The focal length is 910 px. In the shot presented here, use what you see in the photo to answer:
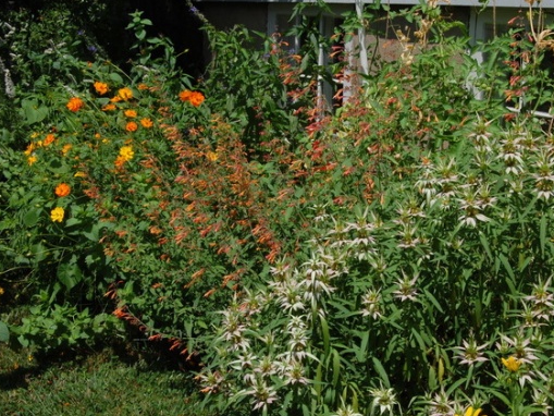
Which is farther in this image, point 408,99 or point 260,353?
point 408,99

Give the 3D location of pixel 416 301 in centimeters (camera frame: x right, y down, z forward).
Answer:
(47, 31, 305)

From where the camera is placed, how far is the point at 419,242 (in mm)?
3057

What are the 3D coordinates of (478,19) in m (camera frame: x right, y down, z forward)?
(1.35, -1.27, 6.12)

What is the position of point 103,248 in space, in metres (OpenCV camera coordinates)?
(-0.92, 0.22, 4.87)

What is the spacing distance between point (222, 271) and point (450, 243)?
1.40m

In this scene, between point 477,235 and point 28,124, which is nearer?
point 477,235

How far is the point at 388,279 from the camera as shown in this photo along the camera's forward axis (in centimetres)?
315

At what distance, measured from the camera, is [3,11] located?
11.9 metres

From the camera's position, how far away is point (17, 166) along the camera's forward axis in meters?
5.73

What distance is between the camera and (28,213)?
4.98m

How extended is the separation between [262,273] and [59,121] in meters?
2.49

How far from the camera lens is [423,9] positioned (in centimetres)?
484

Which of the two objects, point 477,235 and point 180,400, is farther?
point 180,400

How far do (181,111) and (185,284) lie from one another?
1.58 meters

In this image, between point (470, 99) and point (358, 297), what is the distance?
1711mm

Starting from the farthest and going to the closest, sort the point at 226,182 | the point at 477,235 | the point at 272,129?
the point at 272,129 → the point at 226,182 → the point at 477,235

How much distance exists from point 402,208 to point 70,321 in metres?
2.57

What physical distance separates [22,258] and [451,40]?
2635 millimetres

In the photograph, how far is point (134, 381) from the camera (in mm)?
4874

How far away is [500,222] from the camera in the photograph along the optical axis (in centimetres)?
316

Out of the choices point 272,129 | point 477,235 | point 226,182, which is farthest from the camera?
point 272,129

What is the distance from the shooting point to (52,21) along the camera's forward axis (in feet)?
33.3
